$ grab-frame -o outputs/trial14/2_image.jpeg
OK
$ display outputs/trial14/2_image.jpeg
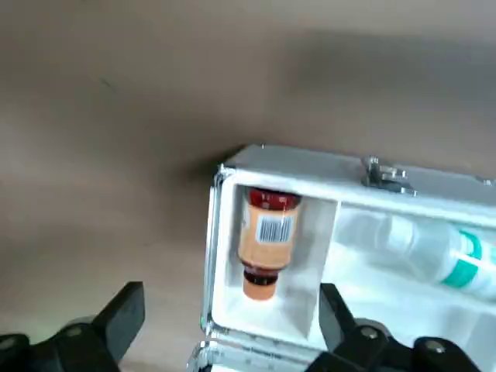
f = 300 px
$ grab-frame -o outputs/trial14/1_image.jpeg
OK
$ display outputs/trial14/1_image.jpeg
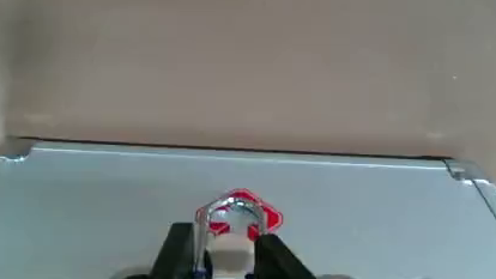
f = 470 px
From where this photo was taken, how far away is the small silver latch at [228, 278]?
0.150 m

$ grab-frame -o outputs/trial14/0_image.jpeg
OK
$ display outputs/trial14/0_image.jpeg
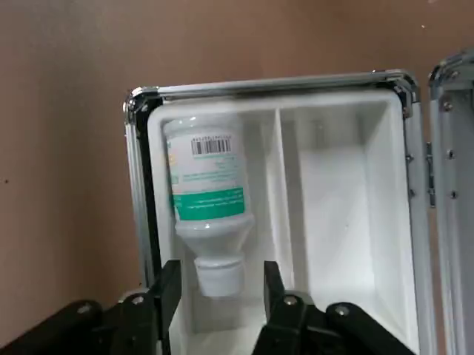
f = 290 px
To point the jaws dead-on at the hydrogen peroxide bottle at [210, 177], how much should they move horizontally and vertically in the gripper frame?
Left 0.006 m, up 0.053 m

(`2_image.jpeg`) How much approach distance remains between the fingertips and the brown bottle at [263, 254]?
0.076 m

